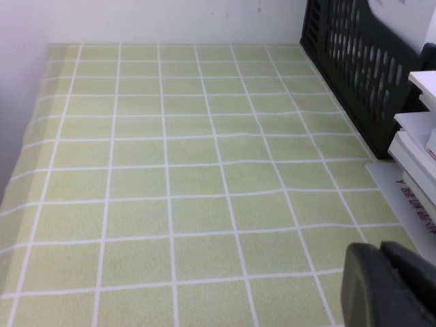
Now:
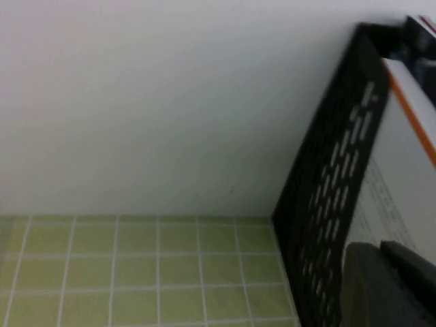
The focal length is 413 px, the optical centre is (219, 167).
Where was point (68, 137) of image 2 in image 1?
out of view
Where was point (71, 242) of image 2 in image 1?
[120, 55]
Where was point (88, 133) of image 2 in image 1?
out of view
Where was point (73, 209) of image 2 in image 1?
[120, 28]
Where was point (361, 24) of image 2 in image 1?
out of view
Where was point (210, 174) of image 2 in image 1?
out of view
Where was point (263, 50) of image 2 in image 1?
out of view
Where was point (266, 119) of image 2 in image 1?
out of view
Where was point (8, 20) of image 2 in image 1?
out of view
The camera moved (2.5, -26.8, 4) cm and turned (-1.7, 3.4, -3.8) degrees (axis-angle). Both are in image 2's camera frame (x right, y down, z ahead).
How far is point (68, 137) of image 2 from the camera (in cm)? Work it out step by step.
Match in image 1: out of view, so can't triangulate
Depth ≈ 43.2 cm
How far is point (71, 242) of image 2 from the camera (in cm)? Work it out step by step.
Match in image 1: (120, 55)
Lens distortion: small
Without the rotation = (120, 55) rotated by (1.7, -3.4, 3.8) degrees = (101, 33)
Disparity in y = 33 − 242 = -209 px
Pixels from centre = 33 − 167 = -134 px
Depth = (focal length × move down − pixels from centre × move ahead) ÷ disparity = (413 × (-26.8) − (-134) × 4) ÷ (-209) = (-11068.4 − (-536)) ÷ (-209) = -10532.4 ÷ (-209) = 50.4 cm
